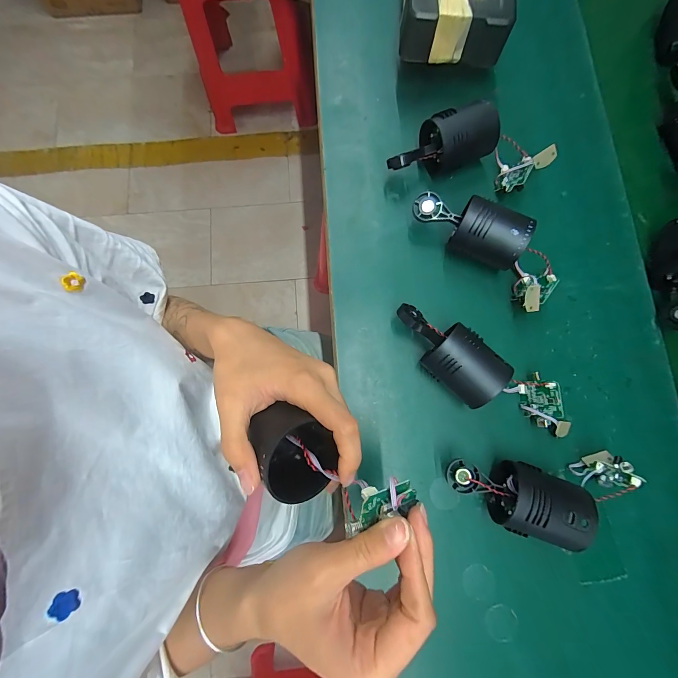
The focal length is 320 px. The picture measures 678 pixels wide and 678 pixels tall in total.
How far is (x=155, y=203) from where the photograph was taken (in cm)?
118.7

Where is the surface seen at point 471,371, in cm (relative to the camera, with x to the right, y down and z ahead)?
(11.7, 2.9, 28.5)

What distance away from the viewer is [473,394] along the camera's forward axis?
0.956ft

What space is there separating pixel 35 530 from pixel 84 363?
94mm

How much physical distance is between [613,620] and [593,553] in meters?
0.055

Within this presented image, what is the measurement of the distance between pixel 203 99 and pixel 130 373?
1.445m

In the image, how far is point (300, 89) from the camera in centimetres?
118.8

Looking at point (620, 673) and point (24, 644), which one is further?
point (620, 673)

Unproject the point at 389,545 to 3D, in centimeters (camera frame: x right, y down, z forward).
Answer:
(2.7, 11.1, 17.3)

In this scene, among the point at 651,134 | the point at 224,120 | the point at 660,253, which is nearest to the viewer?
the point at 660,253

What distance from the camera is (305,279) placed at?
1136 millimetres

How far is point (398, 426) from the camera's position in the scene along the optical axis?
1.074 feet

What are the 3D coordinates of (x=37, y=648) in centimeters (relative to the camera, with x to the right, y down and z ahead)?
(-15.3, 15.7, 16.4)

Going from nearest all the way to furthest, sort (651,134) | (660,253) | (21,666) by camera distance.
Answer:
1. (21,666)
2. (660,253)
3. (651,134)

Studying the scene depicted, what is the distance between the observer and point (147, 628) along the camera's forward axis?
0.735 feet

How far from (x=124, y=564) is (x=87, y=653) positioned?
1.60 inches

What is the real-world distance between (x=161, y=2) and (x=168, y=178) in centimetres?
87.2

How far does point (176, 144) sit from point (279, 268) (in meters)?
0.670

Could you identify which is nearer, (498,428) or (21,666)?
(21,666)

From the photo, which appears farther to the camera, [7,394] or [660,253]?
[660,253]

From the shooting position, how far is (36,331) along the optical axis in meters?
0.189

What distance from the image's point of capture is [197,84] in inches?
48.00

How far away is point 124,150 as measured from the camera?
128.6 cm
